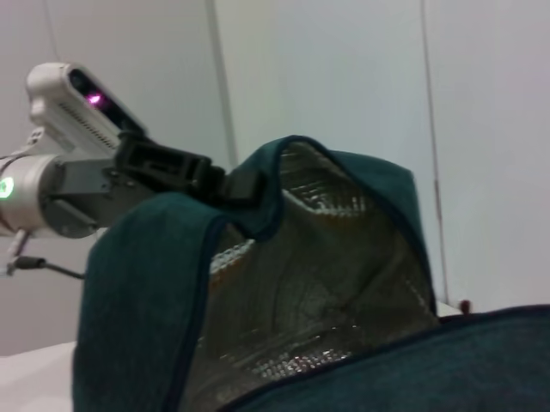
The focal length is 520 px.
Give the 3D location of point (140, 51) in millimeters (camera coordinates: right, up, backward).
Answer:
(-345, 386, -1290)

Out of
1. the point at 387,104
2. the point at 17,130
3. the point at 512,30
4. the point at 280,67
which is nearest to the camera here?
the point at 512,30

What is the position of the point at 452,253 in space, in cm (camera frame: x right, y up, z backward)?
(18.3, -4.9, -55.7)

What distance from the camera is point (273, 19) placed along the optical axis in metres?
0.88

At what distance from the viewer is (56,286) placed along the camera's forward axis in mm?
1346

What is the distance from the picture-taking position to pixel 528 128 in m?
0.44

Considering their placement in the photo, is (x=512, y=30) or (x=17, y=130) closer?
(x=512, y=30)

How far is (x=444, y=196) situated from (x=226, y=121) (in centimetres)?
87.8

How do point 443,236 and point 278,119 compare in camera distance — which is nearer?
point 443,236

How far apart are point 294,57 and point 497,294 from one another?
490 mm

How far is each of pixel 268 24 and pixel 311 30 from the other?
17.9 cm

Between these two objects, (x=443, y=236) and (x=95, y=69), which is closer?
(x=443, y=236)

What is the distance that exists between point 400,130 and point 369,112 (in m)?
0.07

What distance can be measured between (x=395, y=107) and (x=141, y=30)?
0.89 metres

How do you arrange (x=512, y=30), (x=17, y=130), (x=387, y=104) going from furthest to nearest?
(x=17, y=130) → (x=387, y=104) → (x=512, y=30)

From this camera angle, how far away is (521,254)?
47.5 cm

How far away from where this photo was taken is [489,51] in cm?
45.9

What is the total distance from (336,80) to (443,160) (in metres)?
0.23

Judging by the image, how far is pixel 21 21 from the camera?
1227 millimetres

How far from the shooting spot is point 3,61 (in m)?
1.23

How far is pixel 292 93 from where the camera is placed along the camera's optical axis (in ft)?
2.83

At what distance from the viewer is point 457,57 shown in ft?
1.62

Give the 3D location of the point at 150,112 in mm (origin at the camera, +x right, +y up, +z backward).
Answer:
(-328, 240, -1319)
